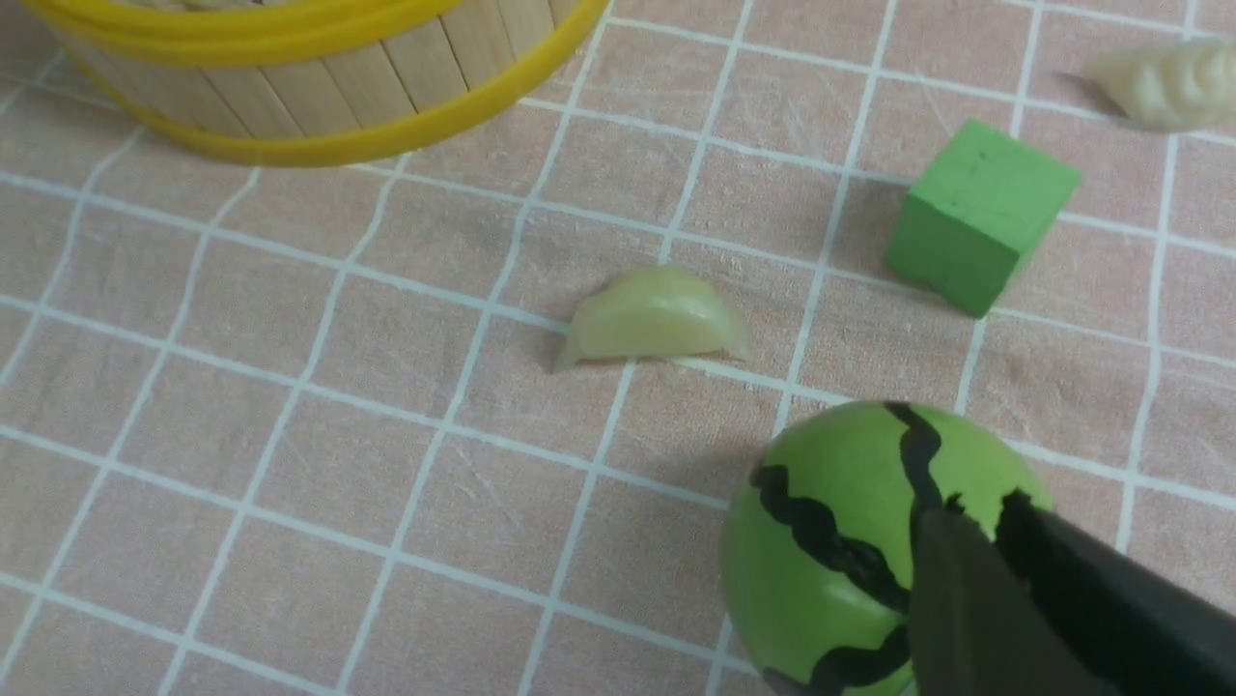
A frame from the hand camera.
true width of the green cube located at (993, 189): 4 cm
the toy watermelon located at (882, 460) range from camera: 18 cm
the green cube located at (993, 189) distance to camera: 24 cm
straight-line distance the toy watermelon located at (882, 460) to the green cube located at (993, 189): 10 cm
